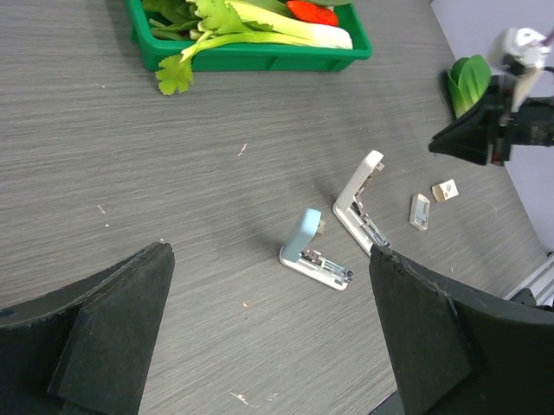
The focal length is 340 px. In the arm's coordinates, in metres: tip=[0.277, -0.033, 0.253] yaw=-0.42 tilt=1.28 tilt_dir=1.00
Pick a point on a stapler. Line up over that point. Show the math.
Stapler: at (305, 259)
Where the gripper would land: (164, 301)
Offset right in the image: about 0.156 m
Offset up in the image: about 0.055 m
Image right, in the arm's axes = (cos(yaw), sin(yaw)) = (cos(-0.42), sin(-0.42)) = (0.913, -0.408)
Image up, in the arm's axes = (-sin(yaw), cos(yaw)) = (0.408, 0.913)
Move = offset right * image right + offset up * image up = 0.156 * (0.913, -0.408) + 0.055 * (0.408, 0.913) = (0.165, -0.013) m
Target = tip + move = (0.277, -0.033) + (0.165, -0.013) = (0.442, -0.046) m
Length of the move = sqrt(0.165^2 + (-0.013)^2) = 0.166 m
Lined up before the move (within 0.02 m)? 0.166 >= 0.02, so no
